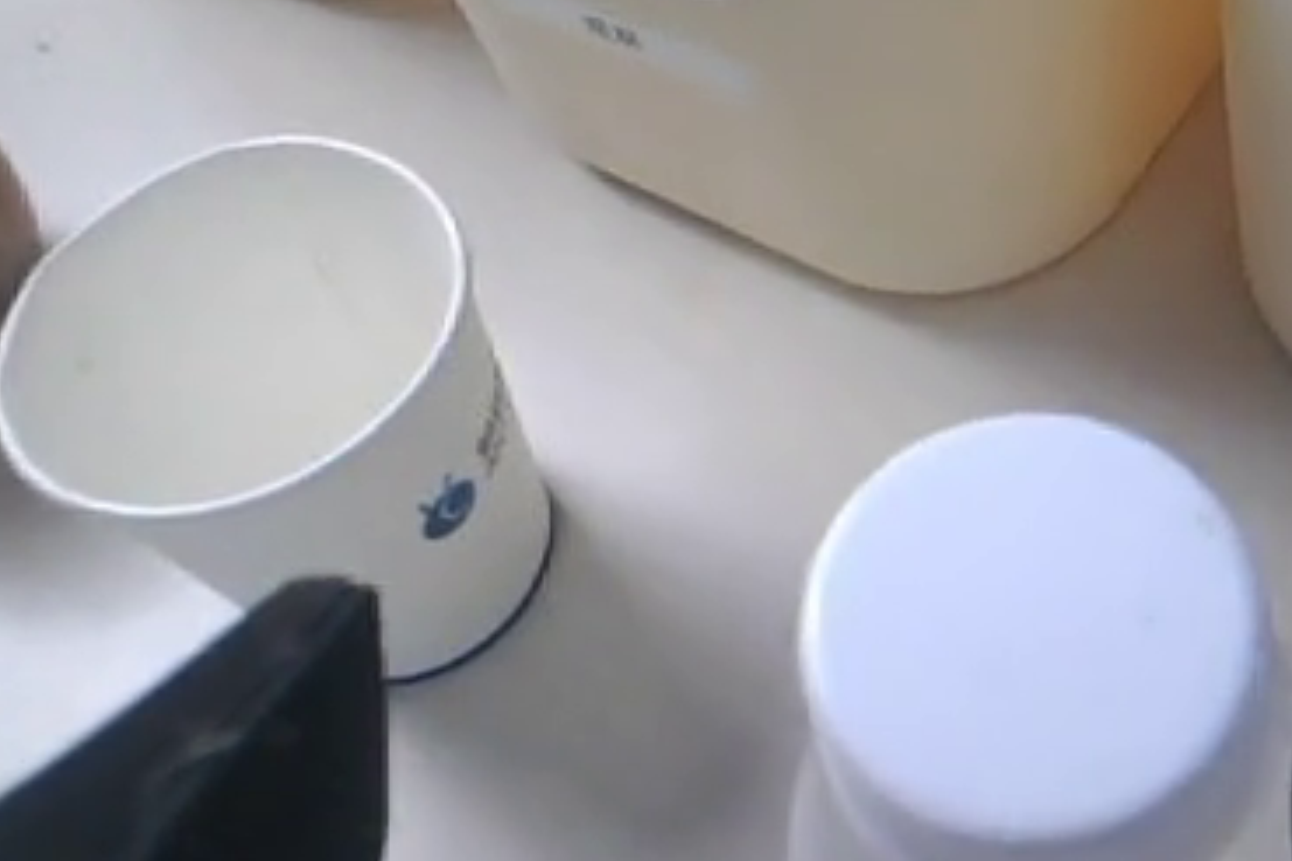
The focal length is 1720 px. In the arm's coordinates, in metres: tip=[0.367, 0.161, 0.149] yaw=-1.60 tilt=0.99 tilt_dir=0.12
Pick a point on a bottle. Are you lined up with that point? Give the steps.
Bottle: pixel (1041, 670)
Spot straight below the gripper: (895, 781)
Offset right in the image: about 0.012 m
Offset up in the image: about 0.008 m
Image right, in the arm's axes = (cos(yaw), sin(yaw)) = (cos(-1.60), sin(-1.60)) = (-0.029, -1.000)
Image up, in the arm's axes = (-sin(yaw), cos(yaw)) = (1.000, -0.029)
Move = offset right * image right + offset up * image up = 0.012 * (-0.029, -1.000) + 0.008 * (1.000, -0.029) = (0.008, -0.012) m
New position = tip + move = (0.367, 0.161) + (0.008, -0.012) = (0.375, 0.149) m
Distance to move = sqrt(0.008^2 + (-0.012)^2) = 0.014 m
Lined up (within 0.02 m)? 0.014 < 0.02, so yes
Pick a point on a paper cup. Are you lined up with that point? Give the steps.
Paper cup: pixel (274, 386)
Spot straight below the gripper: (895, 781)
Offset right in the image: about -0.140 m
Offset up in the image: about 0.123 m
Image right, in the arm's axes = (cos(yaw), sin(yaw)) = (cos(-1.60), sin(-1.60)) = (-0.029, -1.000)
Image up, in the arm's axes = (-sin(yaw), cos(yaw)) = (1.000, -0.029)
Move = offset right * image right + offset up * image up = -0.140 * (-0.029, -1.000) + 0.123 * (1.000, -0.029) = (0.127, 0.136) m
New position = tip + move = (0.367, 0.161) + (0.127, 0.136) = (0.494, 0.297) m
Distance to move = sqrt(0.127^2 + 0.136^2) = 0.186 m
Lined up (within 0.02 m)? 0.186 >= 0.02, so no
